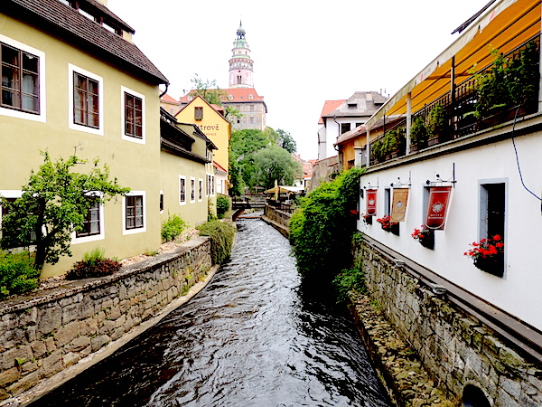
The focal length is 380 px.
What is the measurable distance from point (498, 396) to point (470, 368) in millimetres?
701

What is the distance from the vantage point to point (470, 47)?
7215 mm

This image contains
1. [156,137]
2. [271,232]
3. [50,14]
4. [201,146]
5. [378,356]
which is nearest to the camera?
[378,356]

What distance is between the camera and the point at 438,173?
7.05 metres

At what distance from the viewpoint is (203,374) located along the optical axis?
812 cm

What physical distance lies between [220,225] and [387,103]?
1350 centimetres

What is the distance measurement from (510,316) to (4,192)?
30.2 feet

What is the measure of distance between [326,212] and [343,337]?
537cm

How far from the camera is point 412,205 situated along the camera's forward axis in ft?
28.1

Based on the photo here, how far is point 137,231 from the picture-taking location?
12.3 m

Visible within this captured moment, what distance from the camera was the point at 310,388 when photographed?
25.0ft

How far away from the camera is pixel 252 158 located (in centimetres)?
6538

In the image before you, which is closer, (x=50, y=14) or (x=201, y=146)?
(x=50, y=14)

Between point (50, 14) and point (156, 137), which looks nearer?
point (50, 14)

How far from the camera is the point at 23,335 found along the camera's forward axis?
687 centimetres

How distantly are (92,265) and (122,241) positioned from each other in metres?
2.19

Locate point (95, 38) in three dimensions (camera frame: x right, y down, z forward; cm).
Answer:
(-481, -451, 1037)

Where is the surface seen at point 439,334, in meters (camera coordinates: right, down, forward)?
(2.68, 2.08, 6.04)

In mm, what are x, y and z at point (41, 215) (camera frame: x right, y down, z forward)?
(-4686, 249, 7727)

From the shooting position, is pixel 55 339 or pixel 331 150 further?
pixel 331 150

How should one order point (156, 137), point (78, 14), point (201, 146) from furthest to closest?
point (201, 146)
point (156, 137)
point (78, 14)

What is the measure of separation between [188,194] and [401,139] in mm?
12481

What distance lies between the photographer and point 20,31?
809cm
